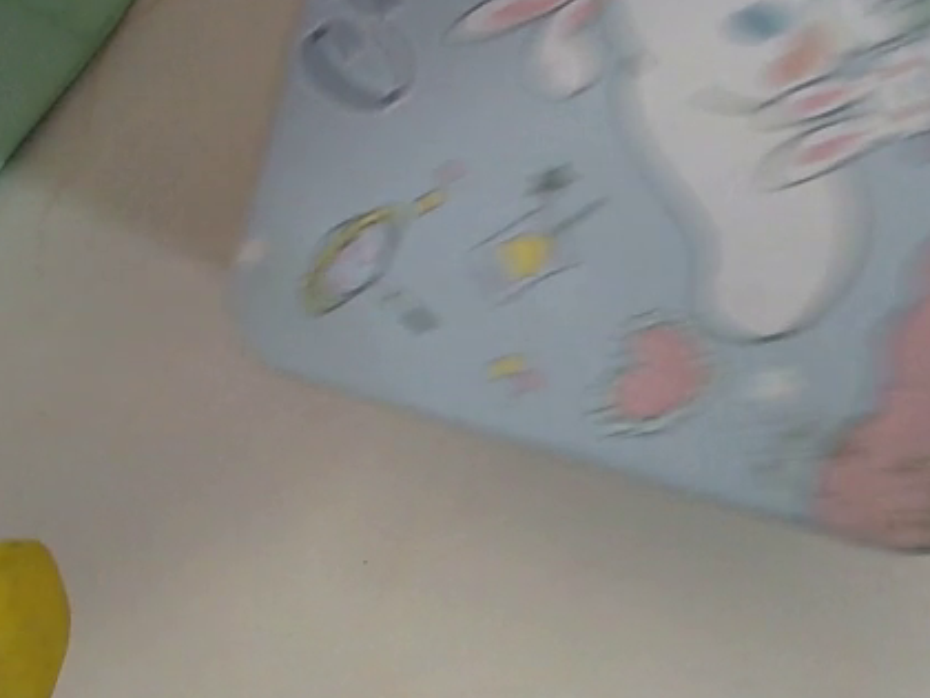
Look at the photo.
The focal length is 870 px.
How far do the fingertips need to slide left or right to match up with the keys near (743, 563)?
No keys in view, so I can't say.
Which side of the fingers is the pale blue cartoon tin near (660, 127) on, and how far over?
It comes to 0.026 m to the right.
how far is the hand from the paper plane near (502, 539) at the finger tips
This photo doesn't show any paper plane.
